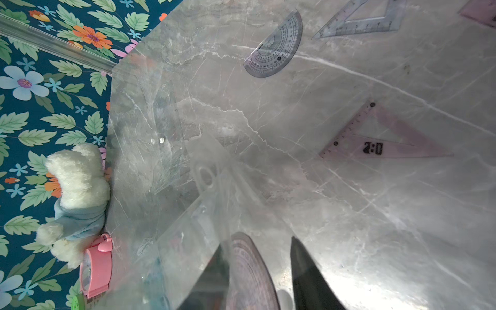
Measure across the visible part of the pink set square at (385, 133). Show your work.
Physical span ≈ 4.5 cm
Edge pixels: (385, 108), (386, 157)
Apparent span = √((386 - 385)² + (157 - 108)²) = 49 px
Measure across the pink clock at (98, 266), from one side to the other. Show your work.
Physical span ≈ 9.4 cm
Edge pixels: (79, 266), (112, 266)
Apparent span = 112 - 79 = 33 px
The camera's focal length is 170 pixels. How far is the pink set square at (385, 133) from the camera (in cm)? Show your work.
Distance from the camera = focal length × physical span / apparent span = 170 × 4.5 / 49 = 15.6 cm
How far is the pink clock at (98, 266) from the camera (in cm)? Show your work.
Distance from the camera = focal length × physical span / apparent span = 170 × 9.4 / 33 = 48.4 cm
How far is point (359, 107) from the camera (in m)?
0.18
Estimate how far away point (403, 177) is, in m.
0.16
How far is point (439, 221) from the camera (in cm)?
14.2
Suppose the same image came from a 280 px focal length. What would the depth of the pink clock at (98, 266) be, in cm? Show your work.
Distance from the camera = focal length × physical span / apparent span = 280 × 9.4 / 33 = 79.8 cm
